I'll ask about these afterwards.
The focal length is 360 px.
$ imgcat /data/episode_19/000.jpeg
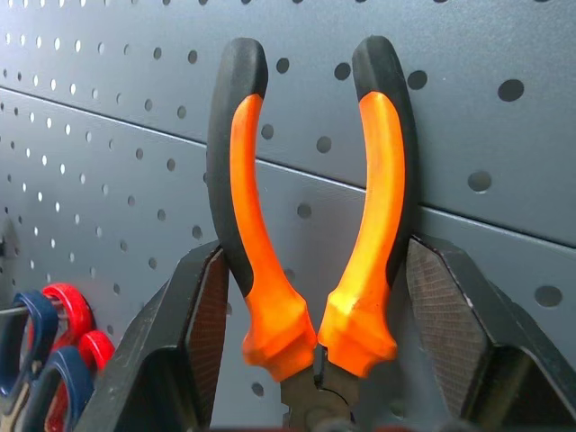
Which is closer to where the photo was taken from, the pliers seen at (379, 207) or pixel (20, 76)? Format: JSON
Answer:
{"result": "pliers seen at (379, 207)"}
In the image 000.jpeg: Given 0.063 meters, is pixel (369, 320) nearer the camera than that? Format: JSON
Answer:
{"result": false}
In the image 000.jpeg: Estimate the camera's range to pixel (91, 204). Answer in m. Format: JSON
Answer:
{"result_m": 0.196}
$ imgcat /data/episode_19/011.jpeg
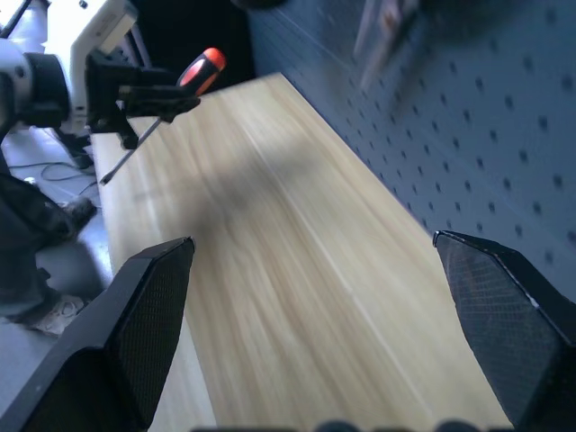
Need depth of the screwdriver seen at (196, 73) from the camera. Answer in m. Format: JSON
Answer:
{"result_m": 0.329}
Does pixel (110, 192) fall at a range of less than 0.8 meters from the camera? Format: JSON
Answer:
{"result": true}
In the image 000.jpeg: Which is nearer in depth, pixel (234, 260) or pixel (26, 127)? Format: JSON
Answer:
{"result": "pixel (234, 260)"}
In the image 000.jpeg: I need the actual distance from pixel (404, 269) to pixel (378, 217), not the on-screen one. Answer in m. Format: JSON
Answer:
{"result_m": 0.024}
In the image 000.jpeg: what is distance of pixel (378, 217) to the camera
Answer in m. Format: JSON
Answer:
{"result_m": 0.090}
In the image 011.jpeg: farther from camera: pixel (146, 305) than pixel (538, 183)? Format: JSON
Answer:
{"result": false}
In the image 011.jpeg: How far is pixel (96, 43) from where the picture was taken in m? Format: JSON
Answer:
{"result_m": 0.242}
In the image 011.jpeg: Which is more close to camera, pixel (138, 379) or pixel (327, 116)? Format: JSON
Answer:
{"result": "pixel (138, 379)"}
